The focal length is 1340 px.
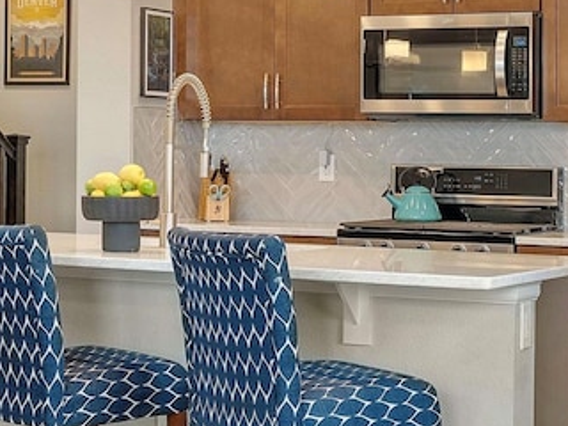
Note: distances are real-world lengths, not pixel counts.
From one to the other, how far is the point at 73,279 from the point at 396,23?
2386 millimetres

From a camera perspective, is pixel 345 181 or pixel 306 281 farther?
pixel 345 181

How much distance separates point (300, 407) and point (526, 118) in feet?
10.1

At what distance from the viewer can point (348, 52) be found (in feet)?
20.0

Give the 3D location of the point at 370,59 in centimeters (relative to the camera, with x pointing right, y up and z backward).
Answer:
(38, 68, -595)

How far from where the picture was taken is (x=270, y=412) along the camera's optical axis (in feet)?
9.88

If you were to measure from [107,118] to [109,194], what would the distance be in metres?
2.37

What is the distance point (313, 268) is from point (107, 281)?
87cm

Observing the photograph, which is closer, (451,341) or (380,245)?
(451,341)

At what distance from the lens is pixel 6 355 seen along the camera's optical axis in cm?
336

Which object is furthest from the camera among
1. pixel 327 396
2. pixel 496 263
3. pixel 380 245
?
pixel 380 245

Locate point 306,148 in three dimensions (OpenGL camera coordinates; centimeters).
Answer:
(11, 31, -651)

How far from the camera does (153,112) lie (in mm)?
6343

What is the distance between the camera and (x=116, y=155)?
6193 millimetres

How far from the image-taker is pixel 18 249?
3.23 meters

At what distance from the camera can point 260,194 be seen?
664 centimetres

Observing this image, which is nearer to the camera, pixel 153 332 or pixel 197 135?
pixel 153 332

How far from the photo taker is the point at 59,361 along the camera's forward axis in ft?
10.7

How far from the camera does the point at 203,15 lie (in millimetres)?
6365

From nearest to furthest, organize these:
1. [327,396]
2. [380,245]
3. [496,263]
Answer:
[327,396]
[496,263]
[380,245]

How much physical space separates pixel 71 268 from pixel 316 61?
2.40 m

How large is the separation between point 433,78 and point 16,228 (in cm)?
294

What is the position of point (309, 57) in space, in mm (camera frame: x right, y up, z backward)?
(117, 711, -6169)
